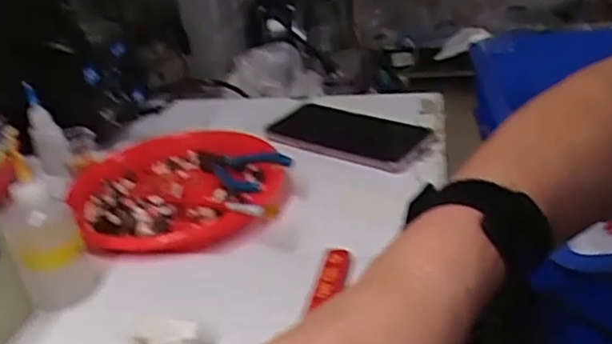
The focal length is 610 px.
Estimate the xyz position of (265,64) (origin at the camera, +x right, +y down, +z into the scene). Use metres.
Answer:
(-0.052, -0.139, 0.792)

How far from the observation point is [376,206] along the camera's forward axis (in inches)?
19.89

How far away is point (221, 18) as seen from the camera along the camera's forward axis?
86.4 cm

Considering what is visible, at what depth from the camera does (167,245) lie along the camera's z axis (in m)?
0.47

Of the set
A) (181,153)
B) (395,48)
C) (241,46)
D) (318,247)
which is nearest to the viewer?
(318,247)

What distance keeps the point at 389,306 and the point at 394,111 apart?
46.5 cm

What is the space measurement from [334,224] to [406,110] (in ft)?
0.75

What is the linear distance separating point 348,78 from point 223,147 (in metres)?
0.38

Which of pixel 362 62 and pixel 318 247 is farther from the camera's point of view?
pixel 362 62

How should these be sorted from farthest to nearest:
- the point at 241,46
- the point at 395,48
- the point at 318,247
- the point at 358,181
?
the point at 395,48, the point at 241,46, the point at 358,181, the point at 318,247

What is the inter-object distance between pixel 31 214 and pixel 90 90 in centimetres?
26.8

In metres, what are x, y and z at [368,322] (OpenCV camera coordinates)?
(0.021, 0.049, 0.202)

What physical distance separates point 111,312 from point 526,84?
2.550 ft

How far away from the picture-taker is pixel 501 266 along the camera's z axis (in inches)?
9.35

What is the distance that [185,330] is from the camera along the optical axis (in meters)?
0.37

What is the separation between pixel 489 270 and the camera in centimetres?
23.3

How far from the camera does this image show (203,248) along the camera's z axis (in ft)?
1.58

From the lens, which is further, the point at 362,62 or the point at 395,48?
the point at 395,48

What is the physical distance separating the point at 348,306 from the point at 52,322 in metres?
0.29

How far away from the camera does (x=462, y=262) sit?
0.22 metres

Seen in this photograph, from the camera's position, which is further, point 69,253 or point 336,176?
point 336,176

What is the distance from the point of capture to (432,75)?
2709mm

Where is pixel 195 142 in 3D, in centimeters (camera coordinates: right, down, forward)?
(-10.9, -3.0, 61.6)
